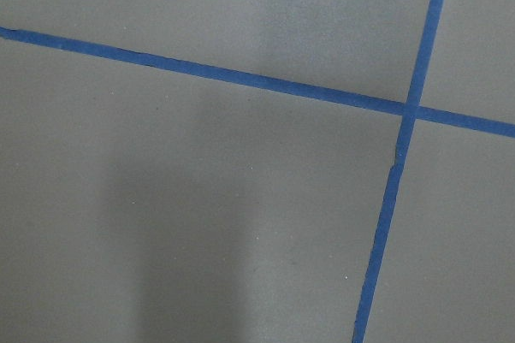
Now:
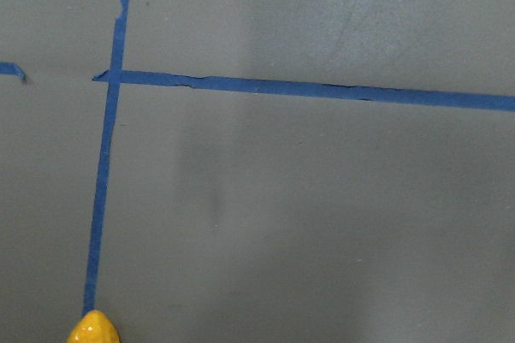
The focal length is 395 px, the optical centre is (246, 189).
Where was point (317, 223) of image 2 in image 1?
[105, 169]
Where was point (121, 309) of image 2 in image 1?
out of view
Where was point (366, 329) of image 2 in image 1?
[138, 260]
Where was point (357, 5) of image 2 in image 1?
out of view
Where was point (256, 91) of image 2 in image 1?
[60, 47]
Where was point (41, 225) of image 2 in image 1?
out of view
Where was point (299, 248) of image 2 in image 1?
[89, 189]
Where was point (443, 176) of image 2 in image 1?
[208, 138]
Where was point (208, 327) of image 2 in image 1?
[9, 251]
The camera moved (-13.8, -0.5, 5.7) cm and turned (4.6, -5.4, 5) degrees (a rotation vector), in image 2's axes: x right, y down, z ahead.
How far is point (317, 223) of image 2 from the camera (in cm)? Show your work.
In image 1: (105, 169)
Lens distortion: small
Without the rotation = (105, 169) rotated by (-4.6, 5.4, -5) degrees = (146, 211)
Parallax in x = 146 - 317 = -171 px
Pixels from centre = 146 - 246 = -100 px
Depth = (focal length · move right - pixels from centre · move ahead) / parallax = (395 · (-13.8) - (-100) · 5.7) / (-171) = (-5451 - (-570)) / (-171) = -4881 / (-171) = 28.5 cm
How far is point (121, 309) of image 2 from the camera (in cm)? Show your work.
In image 1: out of view, so can't triangulate
Estimated depth ≈ 30.8 cm
